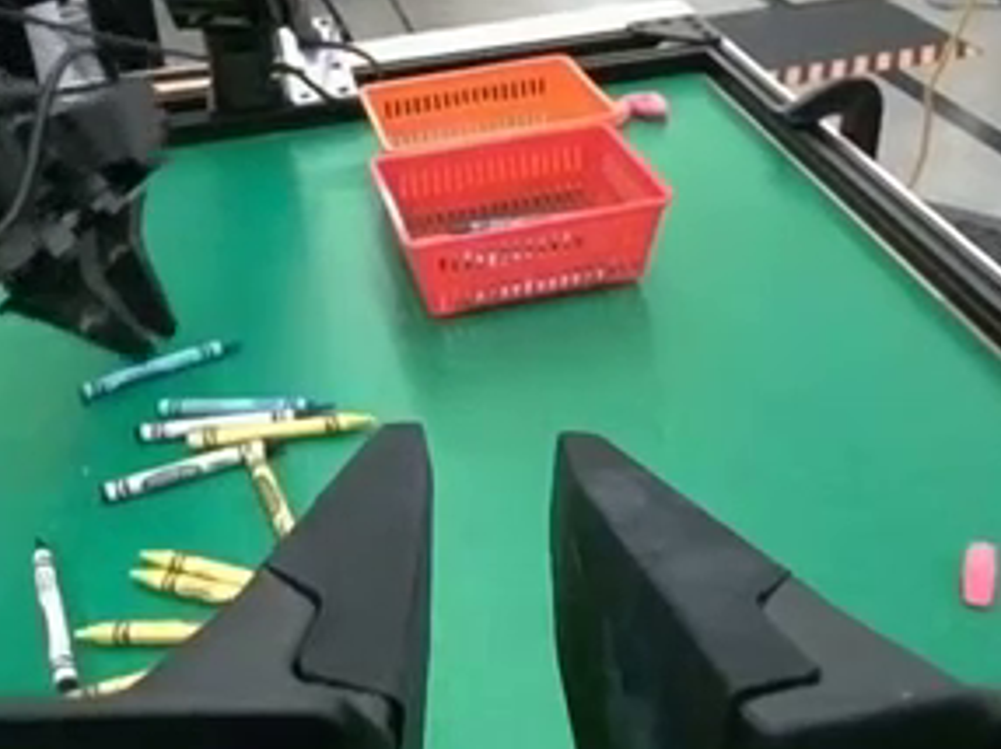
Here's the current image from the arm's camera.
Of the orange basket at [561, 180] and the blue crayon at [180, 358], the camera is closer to the blue crayon.
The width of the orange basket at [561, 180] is 6.7 in.
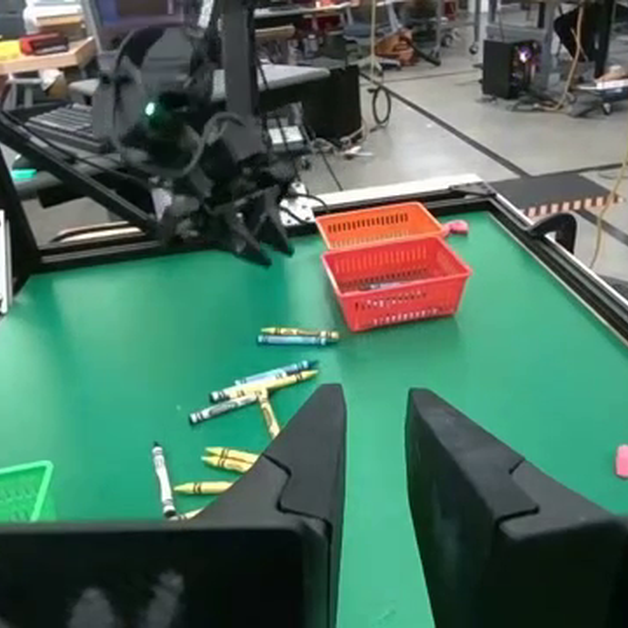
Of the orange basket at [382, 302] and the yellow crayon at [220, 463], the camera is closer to the yellow crayon.
